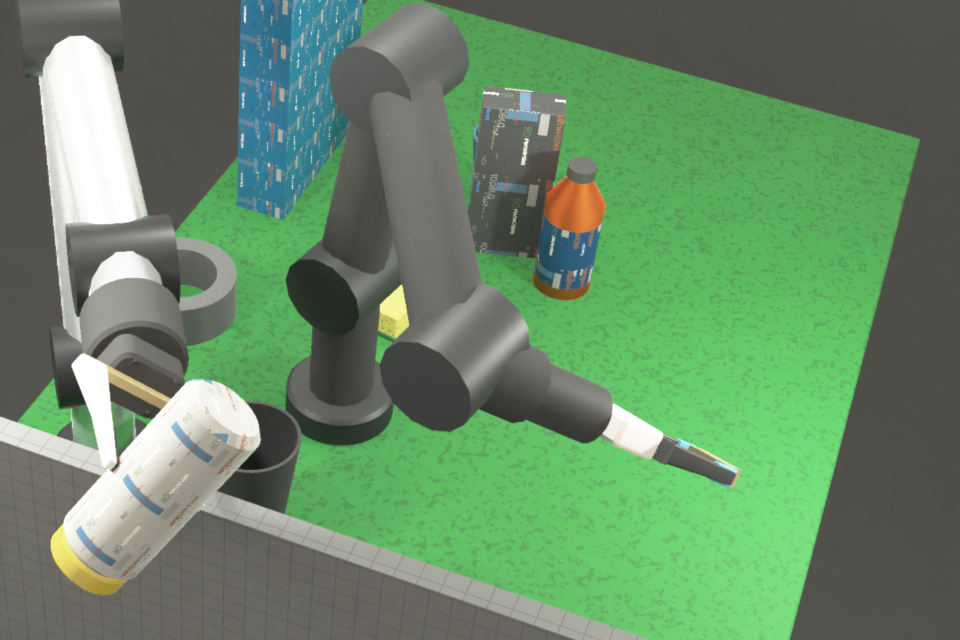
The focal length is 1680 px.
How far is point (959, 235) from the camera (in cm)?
329.1
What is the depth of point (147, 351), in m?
1.175
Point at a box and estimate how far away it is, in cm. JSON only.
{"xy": [514, 169], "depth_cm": 177.4}
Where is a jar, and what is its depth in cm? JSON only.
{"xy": [155, 486], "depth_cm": 105.8}
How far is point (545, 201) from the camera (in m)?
1.800
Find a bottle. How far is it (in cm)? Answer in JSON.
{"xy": [570, 233], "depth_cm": 174.5}
